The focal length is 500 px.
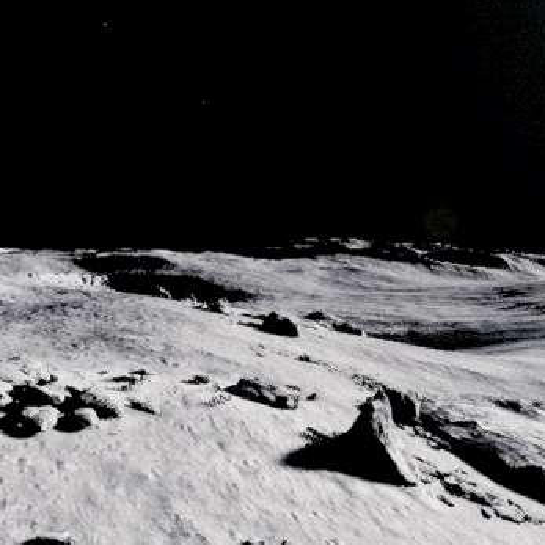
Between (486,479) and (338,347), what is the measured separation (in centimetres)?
3959

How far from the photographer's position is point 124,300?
74145mm

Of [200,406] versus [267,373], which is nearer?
[200,406]

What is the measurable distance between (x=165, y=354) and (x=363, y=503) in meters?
24.0

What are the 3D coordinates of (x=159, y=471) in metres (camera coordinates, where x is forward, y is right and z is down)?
(14.78, -3.11, 5.81)

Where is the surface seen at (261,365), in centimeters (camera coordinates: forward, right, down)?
(3971, -59, 754)

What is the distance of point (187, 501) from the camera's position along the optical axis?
536 inches

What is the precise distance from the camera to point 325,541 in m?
13.2

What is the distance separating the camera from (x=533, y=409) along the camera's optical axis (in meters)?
41.5

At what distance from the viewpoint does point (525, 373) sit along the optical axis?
2585 inches

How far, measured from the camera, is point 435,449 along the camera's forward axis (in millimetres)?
27576

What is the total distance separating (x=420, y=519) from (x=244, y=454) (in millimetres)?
6336

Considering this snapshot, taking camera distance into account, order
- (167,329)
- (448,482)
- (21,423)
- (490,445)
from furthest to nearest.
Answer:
(167,329) → (490,445) → (448,482) → (21,423)

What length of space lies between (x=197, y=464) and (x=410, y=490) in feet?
27.4

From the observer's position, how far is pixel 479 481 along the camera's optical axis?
73.1 ft

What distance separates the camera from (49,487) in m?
12.8

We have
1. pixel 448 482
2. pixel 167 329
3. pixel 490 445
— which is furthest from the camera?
pixel 167 329

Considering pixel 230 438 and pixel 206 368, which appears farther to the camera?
pixel 206 368

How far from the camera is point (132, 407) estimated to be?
62.3ft

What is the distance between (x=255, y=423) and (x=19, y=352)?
20430mm

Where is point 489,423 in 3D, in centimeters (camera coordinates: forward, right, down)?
(3305, 1539, 1086)

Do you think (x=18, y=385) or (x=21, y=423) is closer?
(x=21, y=423)

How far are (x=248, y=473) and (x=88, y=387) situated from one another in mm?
7985
